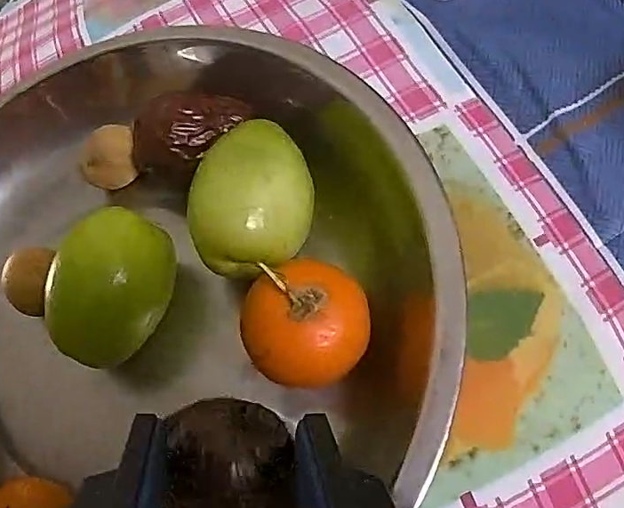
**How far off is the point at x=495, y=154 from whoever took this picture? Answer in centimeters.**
18.5 cm.

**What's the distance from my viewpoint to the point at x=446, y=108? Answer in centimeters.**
19.7 cm.

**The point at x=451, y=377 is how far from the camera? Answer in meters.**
0.123 m.

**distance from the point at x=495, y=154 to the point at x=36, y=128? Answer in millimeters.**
188 mm.

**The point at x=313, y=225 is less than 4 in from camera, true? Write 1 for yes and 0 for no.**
0

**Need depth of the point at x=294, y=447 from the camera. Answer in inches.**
4.5 in.

